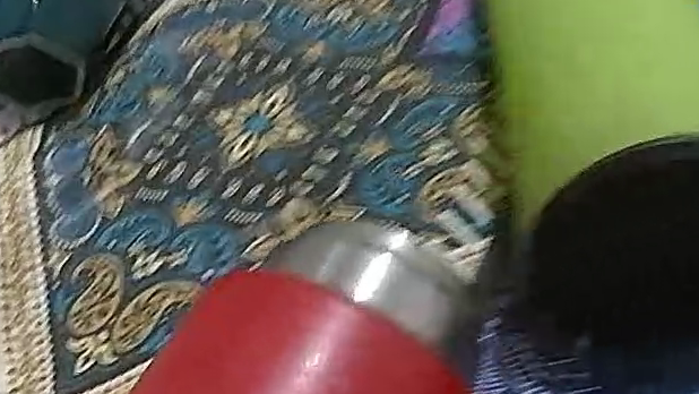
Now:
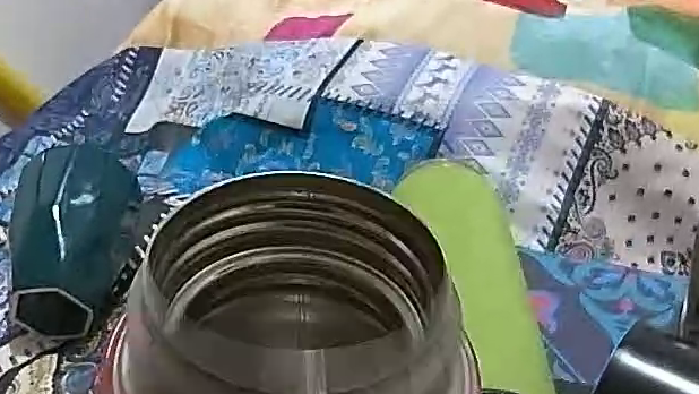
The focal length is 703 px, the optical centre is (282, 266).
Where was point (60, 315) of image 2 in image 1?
[43, 76]
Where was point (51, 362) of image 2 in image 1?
[33, 139]
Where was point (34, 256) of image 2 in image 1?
[0, 3]
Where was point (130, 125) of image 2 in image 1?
out of view
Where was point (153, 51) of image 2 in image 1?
out of view
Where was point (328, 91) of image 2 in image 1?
out of view
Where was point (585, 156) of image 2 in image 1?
out of view
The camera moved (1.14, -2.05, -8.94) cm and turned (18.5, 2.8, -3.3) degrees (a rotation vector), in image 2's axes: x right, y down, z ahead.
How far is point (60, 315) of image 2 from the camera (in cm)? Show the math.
Same point in image 1: (43, 76)
Lens distortion: too large to triangulate
Depth by eye: about 33.6 cm
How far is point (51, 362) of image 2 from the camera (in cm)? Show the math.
Same point in image 1: (33, 139)
Lens distortion: too large to triangulate
Depth by eye: about 32.3 cm
